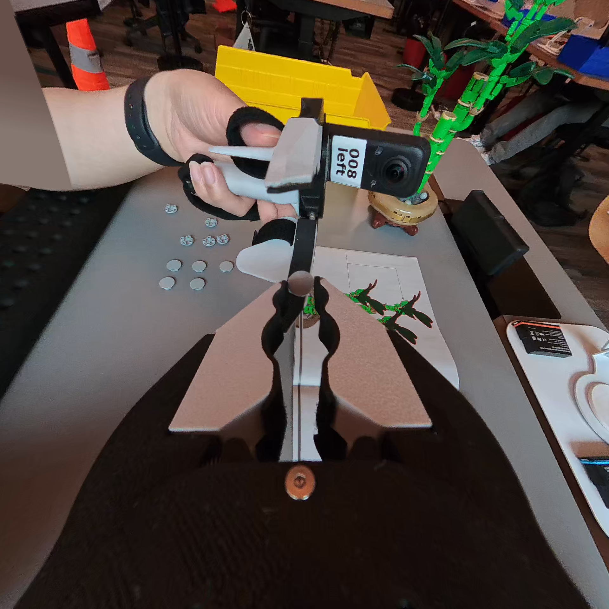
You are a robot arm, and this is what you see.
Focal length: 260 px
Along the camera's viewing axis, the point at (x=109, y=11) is 2798 mm out.
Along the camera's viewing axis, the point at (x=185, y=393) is 72 mm out.
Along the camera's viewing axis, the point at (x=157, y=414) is 67 mm out.
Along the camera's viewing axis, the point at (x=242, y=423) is 66 mm out.
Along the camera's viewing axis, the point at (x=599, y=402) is 277 mm out.
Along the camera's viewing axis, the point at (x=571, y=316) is 359 mm out.
